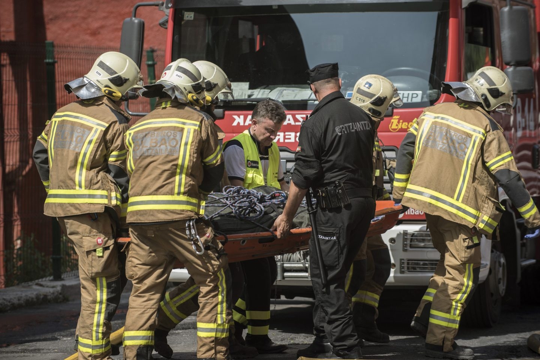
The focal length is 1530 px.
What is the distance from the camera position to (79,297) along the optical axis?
1769 centimetres

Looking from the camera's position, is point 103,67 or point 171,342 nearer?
point 103,67

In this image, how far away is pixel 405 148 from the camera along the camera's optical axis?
1074cm

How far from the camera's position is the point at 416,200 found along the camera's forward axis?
1050 centimetres

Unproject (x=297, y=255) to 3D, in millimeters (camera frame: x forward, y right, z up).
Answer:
(12578, 227, -624)

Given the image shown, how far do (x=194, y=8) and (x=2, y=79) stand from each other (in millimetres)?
4382

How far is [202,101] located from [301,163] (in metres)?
0.76

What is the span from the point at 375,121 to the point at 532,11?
567cm

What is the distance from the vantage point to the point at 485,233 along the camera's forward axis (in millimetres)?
10320

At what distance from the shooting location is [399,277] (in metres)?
12.4

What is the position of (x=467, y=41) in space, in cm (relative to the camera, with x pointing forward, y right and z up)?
(1313, 170, 119)

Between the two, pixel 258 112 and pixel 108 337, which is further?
pixel 258 112

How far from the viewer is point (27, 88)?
18281 millimetres

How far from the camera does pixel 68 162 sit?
31.7 feet

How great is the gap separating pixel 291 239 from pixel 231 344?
972mm

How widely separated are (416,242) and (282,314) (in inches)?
152

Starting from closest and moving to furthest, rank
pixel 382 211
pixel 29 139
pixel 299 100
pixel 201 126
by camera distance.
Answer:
pixel 201 126
pixel 382 211
pixel 299 100
pixel 29 139

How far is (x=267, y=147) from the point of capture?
1179 cm

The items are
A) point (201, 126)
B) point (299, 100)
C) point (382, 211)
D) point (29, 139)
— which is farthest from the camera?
point (29, 139)

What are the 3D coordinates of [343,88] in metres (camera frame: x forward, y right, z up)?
(12.92, 0.62, 0.78)

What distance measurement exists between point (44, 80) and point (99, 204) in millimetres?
9783

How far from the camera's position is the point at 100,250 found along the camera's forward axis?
956cm

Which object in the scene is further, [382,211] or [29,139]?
[29,139]
